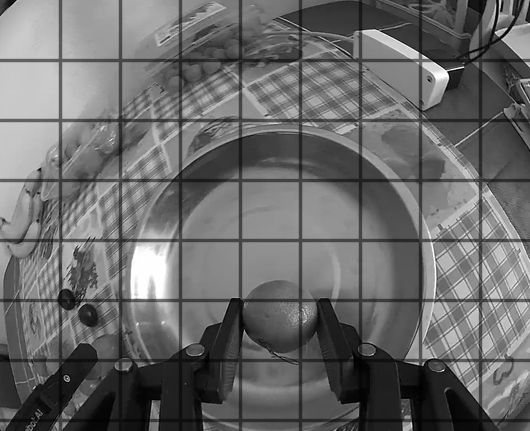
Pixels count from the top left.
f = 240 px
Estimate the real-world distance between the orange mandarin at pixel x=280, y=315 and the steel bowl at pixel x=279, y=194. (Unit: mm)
It's about 122 mm.

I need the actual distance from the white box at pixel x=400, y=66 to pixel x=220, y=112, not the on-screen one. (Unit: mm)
About 205 mm.

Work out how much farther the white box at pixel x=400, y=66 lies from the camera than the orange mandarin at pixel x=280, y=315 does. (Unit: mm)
89 mm more distance.

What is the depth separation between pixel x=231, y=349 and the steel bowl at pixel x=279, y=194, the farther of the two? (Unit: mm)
Estimated 121 mm.

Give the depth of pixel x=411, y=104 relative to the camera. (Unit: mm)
It's roughly 200 mm from the lens.

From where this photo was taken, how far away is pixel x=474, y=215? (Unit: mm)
Pixel x=474, y=215 sits about 144 mm away.

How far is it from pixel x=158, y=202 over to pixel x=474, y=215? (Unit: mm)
Around 276 mm, point to point.

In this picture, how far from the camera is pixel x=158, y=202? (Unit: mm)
Roughly 200 mm.

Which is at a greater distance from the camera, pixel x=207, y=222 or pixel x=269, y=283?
It's pixel x=207, y=222.

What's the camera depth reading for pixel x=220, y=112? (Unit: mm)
Maybe 260 mm.

